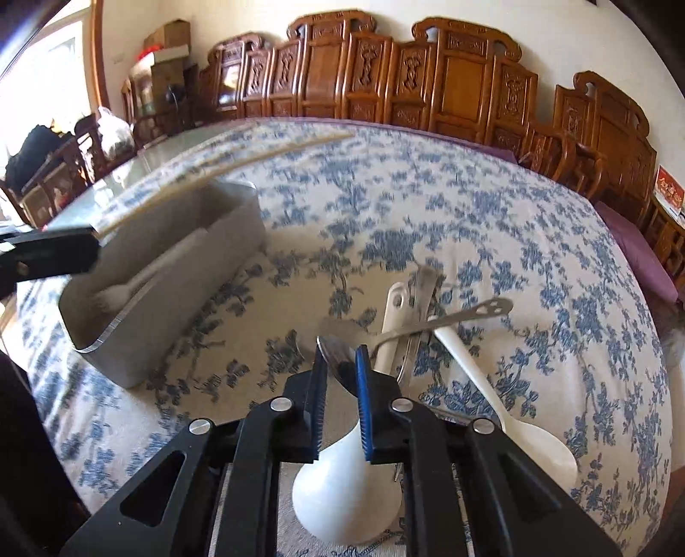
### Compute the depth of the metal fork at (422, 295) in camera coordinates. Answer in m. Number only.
0.204

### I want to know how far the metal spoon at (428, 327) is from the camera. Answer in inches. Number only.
7.0

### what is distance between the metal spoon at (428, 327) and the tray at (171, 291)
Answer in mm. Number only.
183

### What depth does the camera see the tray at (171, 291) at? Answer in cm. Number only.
15.6

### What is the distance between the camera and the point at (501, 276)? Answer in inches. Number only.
8.6

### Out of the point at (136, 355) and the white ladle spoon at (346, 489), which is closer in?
white ladle spoon at (346, 489)

